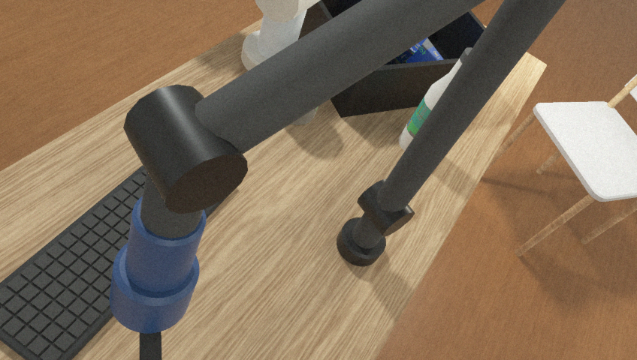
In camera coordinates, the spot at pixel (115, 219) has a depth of 66 centimetres.
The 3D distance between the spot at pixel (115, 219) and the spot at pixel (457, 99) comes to 48 centimetres.
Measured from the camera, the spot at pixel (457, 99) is 48 centimetres away.
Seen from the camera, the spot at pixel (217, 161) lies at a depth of 28 centimetres.
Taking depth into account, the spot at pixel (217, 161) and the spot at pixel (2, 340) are 45 centimetres apart.
